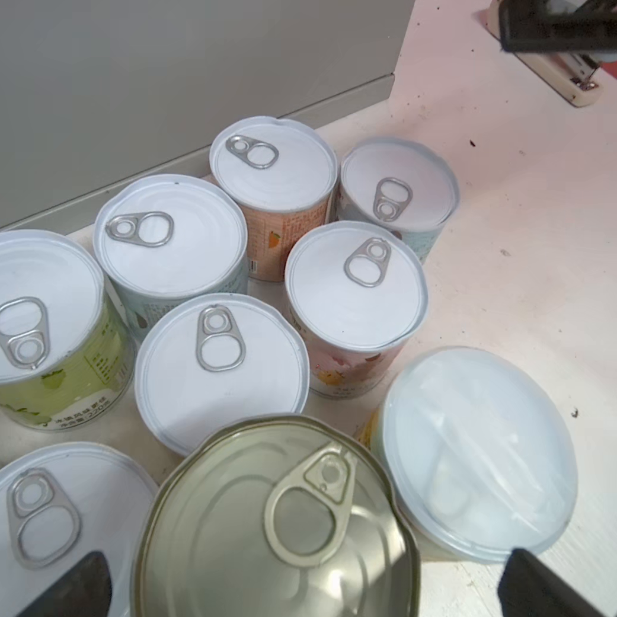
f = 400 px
1. For the metal-lid can at <171, 233>, is its width over 0.034 meters?
yes
2. Give an estimate of the distance between the tin at <274, 164> and the metal-lidded can at <21, 329>. No need to be exact.
The real-world distance between the tin at <274, 164> and the metal-lidded can at <21, 329> is approximately 0.15 meters.
3. For this photo, is the metal-lid can at <171, 233> or the metal-lidded can at <21, 329> closer to the camera?
Between the metal-lidded can at <21, 329> and the metal-lid can at <171, 233>, the nearer to the camera turns out to be the metal-lidded can.
